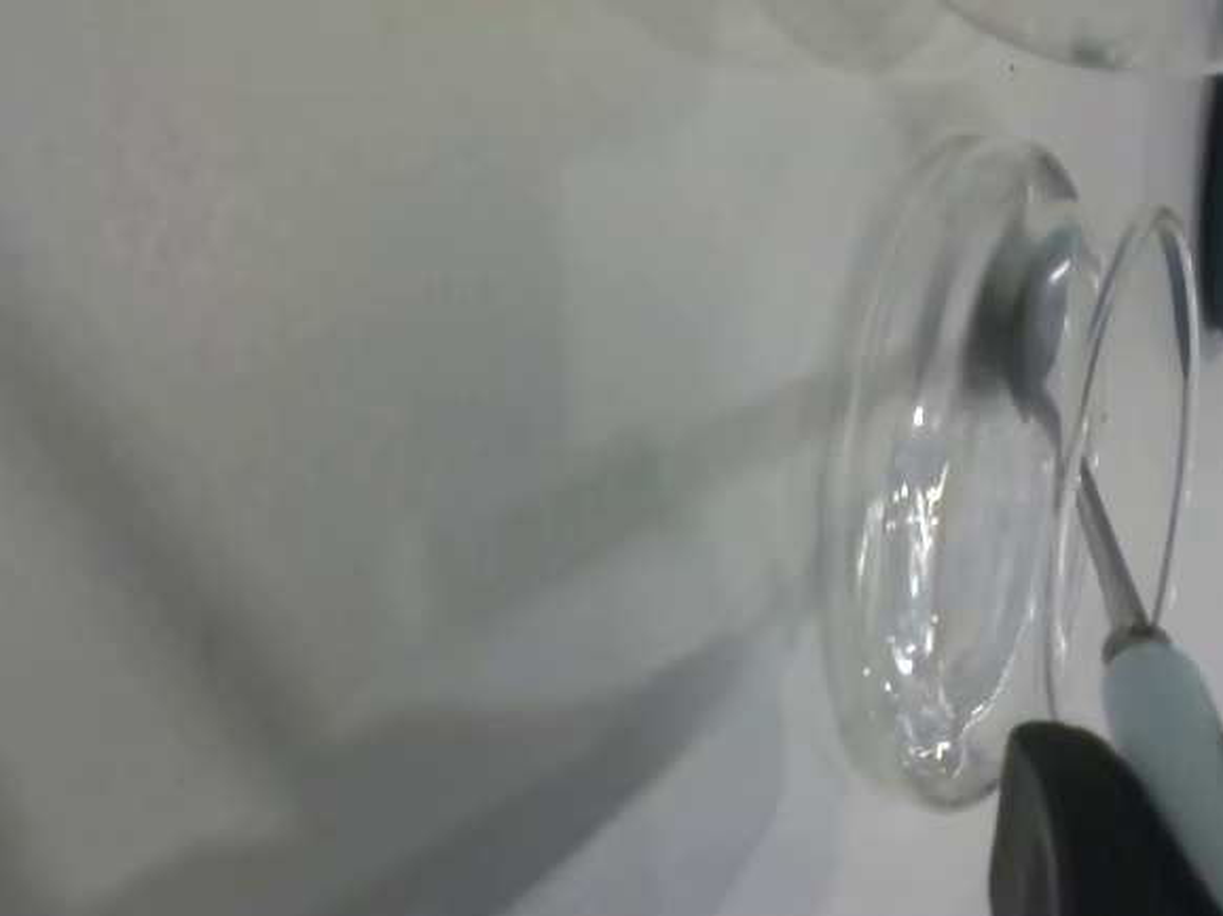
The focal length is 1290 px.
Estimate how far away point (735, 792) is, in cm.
14.5
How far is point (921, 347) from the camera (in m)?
0.173
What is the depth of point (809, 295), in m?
0.145
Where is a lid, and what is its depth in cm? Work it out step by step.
Location: (972, 343)
Endpoints: (896, 782), (1034, 146)
Size in pixels = √((1034 - 896)² + (782 - 146)²) = 651 px
True size ≈ 10.1 cm
Depth = focal length × true size / size in pixels = 1290 × 10.1 / 651 = 20.0 cm
